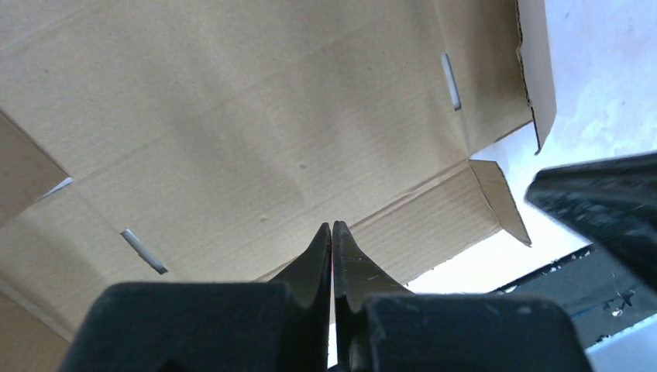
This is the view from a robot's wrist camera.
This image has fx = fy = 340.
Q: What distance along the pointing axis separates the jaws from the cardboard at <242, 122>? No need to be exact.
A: 4 cm
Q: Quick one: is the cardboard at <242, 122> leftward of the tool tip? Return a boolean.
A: true
